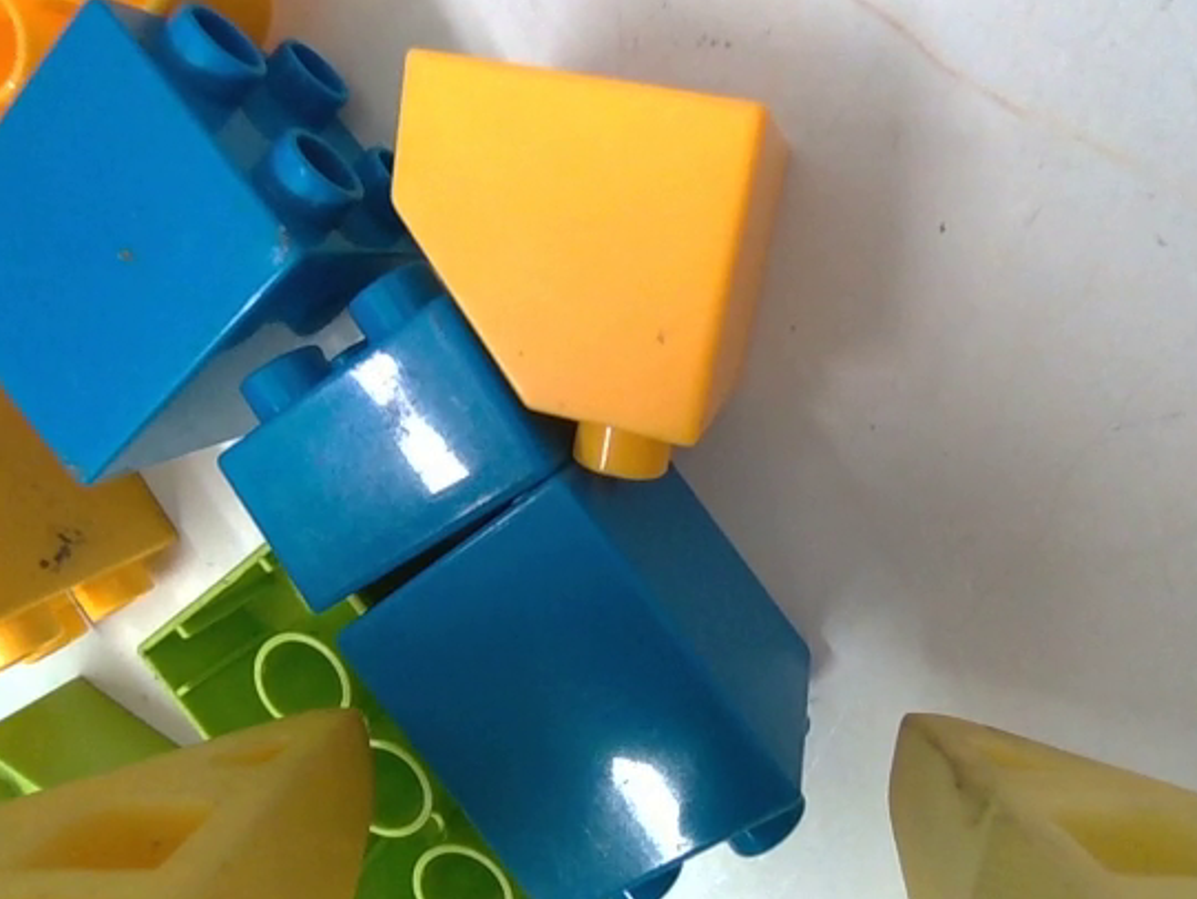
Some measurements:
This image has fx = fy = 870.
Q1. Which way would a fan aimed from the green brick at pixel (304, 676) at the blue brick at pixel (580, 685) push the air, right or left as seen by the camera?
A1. right

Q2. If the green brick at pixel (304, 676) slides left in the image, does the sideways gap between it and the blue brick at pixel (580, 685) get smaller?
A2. no

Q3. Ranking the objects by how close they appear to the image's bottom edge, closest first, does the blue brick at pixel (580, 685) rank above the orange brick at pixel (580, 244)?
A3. yes

